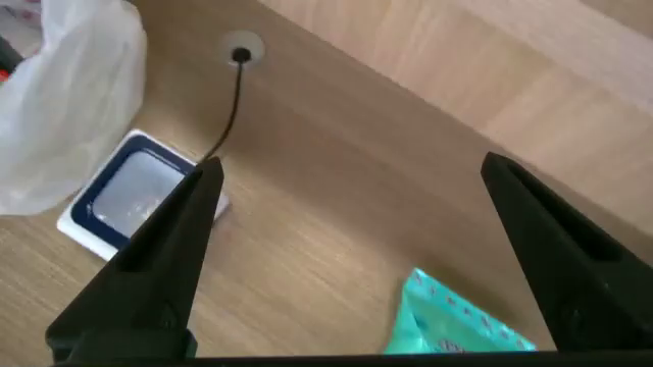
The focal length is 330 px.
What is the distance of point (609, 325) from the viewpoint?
0.068 m

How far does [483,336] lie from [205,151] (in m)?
0.345

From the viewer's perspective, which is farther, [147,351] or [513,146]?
[513,146]

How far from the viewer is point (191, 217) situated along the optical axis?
91mm

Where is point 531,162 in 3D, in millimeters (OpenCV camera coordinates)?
(257, -27, 420)

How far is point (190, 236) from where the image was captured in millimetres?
90

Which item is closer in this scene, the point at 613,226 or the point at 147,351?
the point at 147,351

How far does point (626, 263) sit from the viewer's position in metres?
0.074

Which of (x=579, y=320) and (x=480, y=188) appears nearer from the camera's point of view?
(x=579, y=320)

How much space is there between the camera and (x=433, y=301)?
339 mm

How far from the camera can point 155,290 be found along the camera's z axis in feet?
0.229

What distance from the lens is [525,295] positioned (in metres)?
0.374

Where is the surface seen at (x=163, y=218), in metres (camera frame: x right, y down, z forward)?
(-0.044, 0.009, 0.088)

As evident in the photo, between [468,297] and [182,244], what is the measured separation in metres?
0.352

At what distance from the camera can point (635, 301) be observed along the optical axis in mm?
66

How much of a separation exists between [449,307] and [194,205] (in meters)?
0.318
